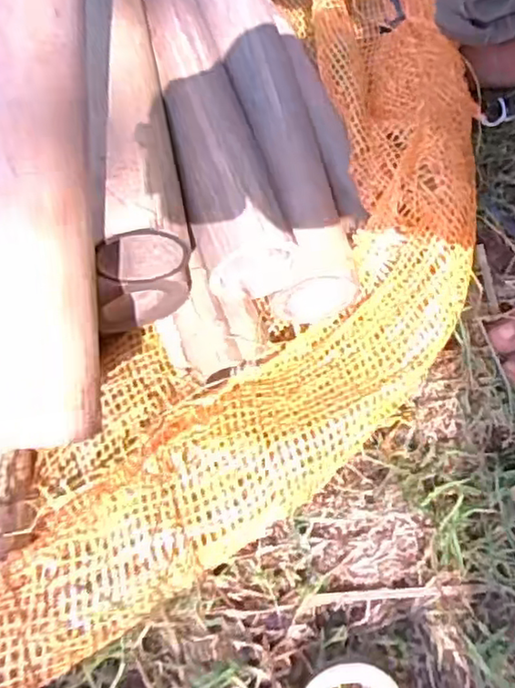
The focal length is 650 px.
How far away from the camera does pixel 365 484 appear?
0.469m

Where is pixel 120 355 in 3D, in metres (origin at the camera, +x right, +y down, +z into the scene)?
(-0.100, 0.002, 0.520)

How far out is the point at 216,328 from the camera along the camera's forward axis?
1.642ft

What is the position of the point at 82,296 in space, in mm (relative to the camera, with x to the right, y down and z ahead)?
(-84, -28, 335)

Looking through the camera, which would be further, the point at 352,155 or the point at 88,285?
the point at 352,155

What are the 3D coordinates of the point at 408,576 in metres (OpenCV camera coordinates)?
(0.103, 0.147, 0.445)

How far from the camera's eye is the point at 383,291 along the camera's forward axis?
1.564 ft

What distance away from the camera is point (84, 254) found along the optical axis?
335 millimetres

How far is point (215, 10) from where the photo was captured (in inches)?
20.24

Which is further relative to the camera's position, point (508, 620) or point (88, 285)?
point (508, 620)

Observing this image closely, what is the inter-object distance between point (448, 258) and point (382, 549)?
7.95 inches

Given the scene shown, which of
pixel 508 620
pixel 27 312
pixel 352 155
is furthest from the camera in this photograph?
pixel 352 155

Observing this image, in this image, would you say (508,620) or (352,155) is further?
(352,155)

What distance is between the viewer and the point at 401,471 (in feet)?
1.494

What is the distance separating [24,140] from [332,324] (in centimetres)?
26.6

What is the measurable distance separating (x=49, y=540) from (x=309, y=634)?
169mm

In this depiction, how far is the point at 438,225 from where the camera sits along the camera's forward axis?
0.438m

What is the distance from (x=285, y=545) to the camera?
0.459m

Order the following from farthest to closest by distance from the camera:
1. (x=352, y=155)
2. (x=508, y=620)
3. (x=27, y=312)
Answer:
(x=352, y=155)
(x=508, y=620)
(x=27, y=312)

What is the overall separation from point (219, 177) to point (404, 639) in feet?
1.032

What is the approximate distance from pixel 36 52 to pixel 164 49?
0.581 ft

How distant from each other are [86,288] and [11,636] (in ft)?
0.638

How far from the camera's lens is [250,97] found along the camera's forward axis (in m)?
0.496
